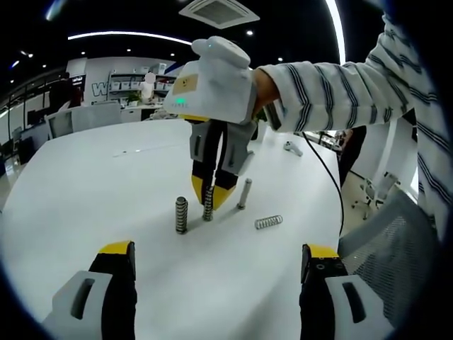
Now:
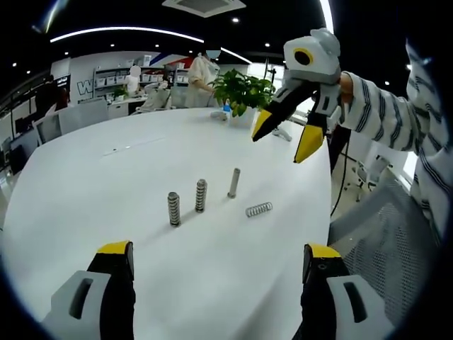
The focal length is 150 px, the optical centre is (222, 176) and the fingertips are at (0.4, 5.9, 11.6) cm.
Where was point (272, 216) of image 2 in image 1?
[282, 229]
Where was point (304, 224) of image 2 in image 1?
[312, 238]
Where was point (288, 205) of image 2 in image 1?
[298, 218]
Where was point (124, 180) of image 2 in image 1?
[132, 183]
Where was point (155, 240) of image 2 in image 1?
[159, 245]
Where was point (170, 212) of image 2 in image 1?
[177, 217]
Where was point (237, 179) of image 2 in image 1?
[248, 190]
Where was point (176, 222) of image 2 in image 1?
[182, 228]
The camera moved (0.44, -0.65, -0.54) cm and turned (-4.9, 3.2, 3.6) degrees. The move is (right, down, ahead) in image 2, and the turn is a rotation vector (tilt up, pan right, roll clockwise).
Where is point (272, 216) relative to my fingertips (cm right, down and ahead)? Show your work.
In image 1: (282, 229)
Lens distortion: small
Corrected for the turn = (282, 229) rotated by (4.9, -3.2, -3.6) degrees = (274, 211)
Disparity in y = 211 - 216 = -5 px, too small to triangulate
Depth ≈ 25.3 cm
Right of the camera ≈ 9.1 cm
Down from the camera ≈ 7.2 cm
Offset = (right, down, depth) - fingertips = (9.1, 7.2, 25.3) - (0.4, 5.9, 11.6) = (8.7, 1.3, 13.7) cm
Would the fingertips close on that exact spot? no
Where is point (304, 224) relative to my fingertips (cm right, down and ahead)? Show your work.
In image 1: (312, 238)
Lens distortion: too large to triangulate
Depth ≈ 24.2 cm
Right of the camera ≈ 15.4 cm
Down from the camera ≈ 9.0 cm
Offset = (right, down, depth) - fingertips = (15.4, 9.0, 24.2) - (0.4, 5.9, 11.6) = (15.0, 3.1, 12.6) cm
Would the fingertips close on that exact spot? no
